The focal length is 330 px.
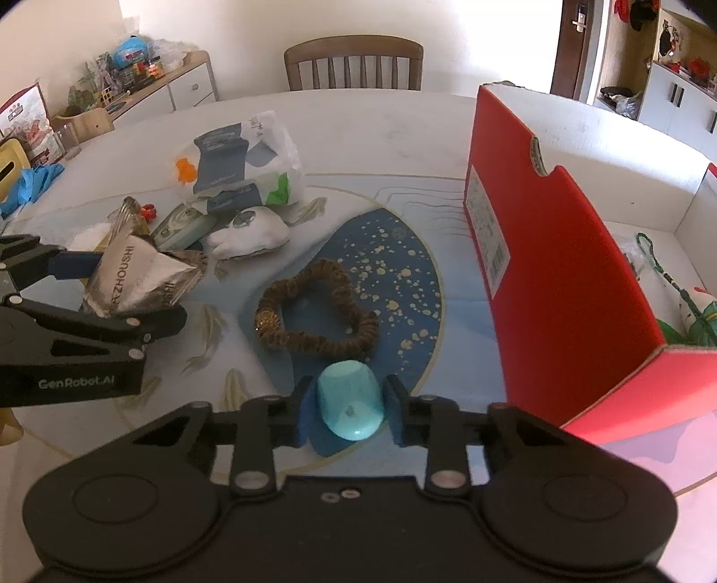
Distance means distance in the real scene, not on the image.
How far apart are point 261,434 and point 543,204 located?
0.453 feet

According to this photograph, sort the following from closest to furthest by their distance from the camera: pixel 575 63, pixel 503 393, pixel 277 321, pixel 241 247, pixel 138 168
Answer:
pixel 503 393, pixel 277 321, pixel 241 247, pixel 138 168, pixel 575 63

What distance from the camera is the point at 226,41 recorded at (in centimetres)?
87.0

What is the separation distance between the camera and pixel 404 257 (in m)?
0.231

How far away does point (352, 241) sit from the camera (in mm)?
243

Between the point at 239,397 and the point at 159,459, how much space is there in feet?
0.394

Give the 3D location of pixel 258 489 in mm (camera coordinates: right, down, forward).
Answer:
(-17, 34, 53)

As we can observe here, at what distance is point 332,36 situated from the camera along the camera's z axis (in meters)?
0.825

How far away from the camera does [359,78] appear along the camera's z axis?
95.7 centimetres

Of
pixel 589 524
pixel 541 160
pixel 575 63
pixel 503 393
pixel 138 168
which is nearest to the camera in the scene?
pixel 589 524

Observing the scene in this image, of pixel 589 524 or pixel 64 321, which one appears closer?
pixel 589 524

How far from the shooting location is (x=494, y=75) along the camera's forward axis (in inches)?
36.07

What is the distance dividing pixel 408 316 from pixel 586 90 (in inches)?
124.05

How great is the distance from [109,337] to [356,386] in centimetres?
11.1

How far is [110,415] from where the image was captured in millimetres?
164

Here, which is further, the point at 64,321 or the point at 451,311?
the point at 451,311

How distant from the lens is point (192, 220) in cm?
24.9

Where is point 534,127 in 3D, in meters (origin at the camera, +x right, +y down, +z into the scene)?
(0.137, -0.134, 0.196)

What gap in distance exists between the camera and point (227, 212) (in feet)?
0.806

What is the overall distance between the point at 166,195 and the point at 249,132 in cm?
15.4

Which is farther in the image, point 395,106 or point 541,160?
point 395,106

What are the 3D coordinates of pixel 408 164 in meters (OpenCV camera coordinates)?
(0.057, -0.141, 0.309)

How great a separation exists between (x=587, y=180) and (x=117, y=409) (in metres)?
0.399
